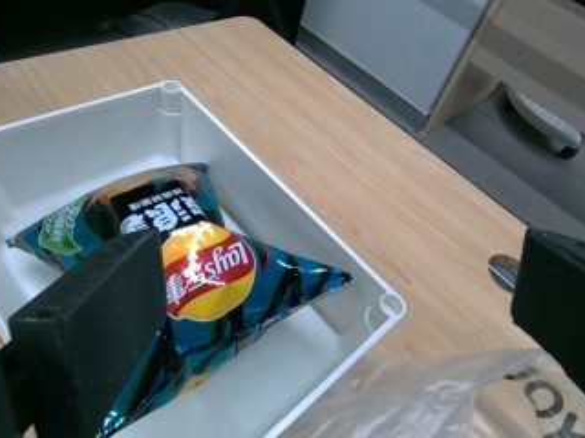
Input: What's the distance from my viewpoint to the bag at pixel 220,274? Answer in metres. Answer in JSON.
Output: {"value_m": 0.229}
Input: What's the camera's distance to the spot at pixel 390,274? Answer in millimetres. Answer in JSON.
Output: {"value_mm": 384}
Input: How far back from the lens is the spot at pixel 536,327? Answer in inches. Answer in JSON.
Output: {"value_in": 3.5}
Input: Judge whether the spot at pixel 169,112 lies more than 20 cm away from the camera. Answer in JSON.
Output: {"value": true}
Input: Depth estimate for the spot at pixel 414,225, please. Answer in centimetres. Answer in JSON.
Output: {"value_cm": 42.9}
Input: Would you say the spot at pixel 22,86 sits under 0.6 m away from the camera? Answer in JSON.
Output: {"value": true}
